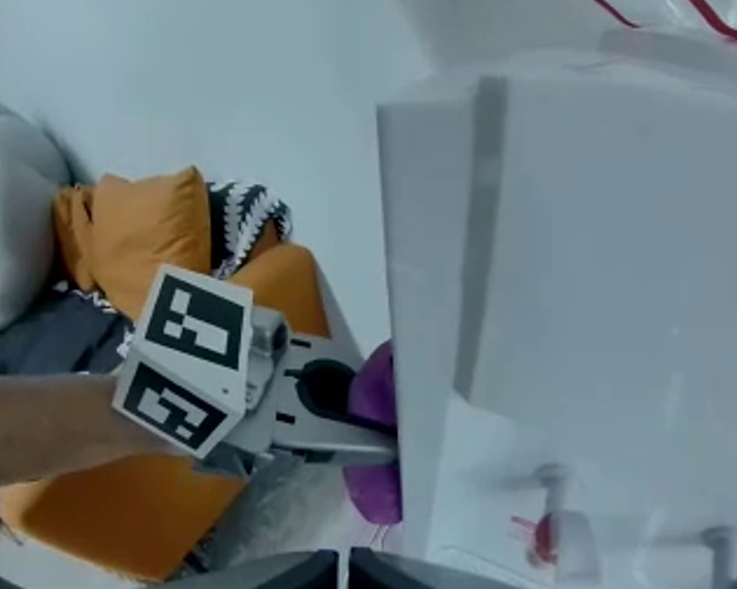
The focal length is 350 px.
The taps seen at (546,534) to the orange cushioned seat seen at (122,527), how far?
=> 61.3 centimetres.
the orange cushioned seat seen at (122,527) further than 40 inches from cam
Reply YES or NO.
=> NO.
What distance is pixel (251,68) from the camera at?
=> 52.3 centimetres.
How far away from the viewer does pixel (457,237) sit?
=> 9.2 centimetres.
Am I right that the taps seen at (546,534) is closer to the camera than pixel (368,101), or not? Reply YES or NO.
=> YES.
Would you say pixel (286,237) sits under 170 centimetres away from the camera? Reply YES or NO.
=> YES.
